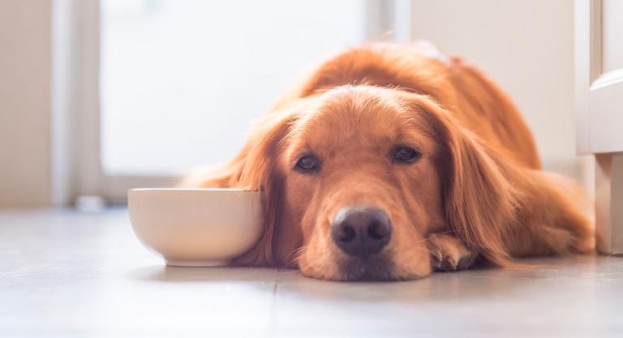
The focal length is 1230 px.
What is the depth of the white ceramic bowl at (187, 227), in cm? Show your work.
Endpoints: (129, 220), (263, 221)
Real size: about 12.7 cm
Size in pixels = sqrt((263 - 129)^2 + (221 - 220)^2) = 134 px
Depth = focal length * real size / size in pixels = 1230 * 12.7 / 134 = 116.6 cm
